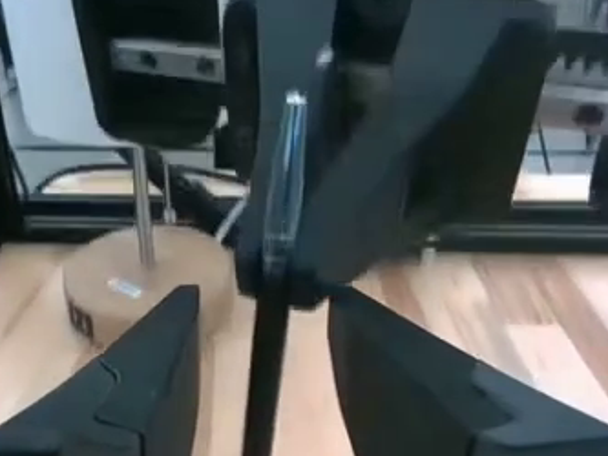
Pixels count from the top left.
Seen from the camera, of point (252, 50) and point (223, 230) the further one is point (223, 230).
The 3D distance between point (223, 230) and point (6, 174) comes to 217mm.
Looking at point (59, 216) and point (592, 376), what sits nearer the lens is point (592, 376).
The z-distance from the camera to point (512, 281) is 550mm.
